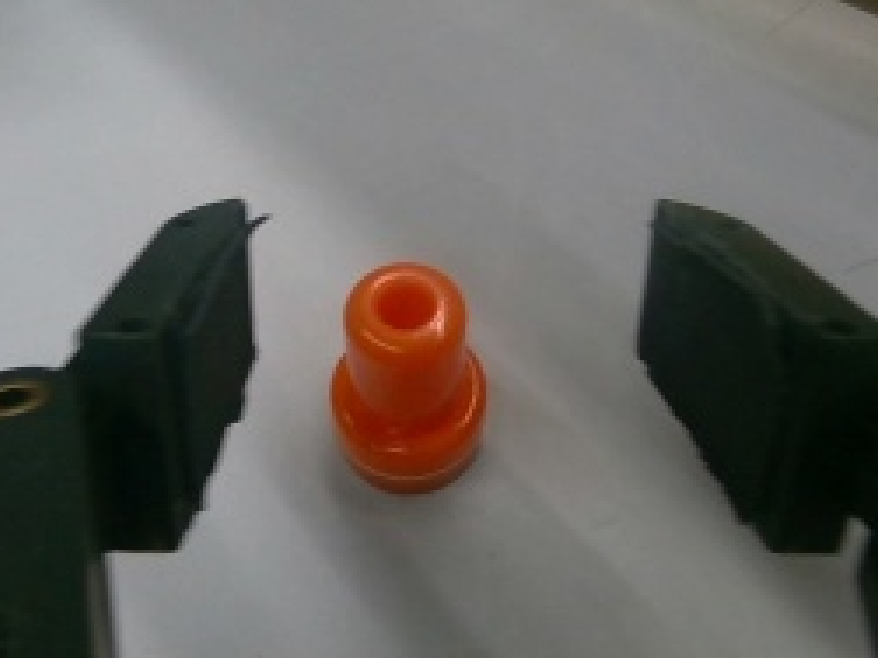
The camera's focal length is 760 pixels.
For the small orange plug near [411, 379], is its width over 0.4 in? yes
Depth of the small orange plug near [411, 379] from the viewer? approx. 4 in
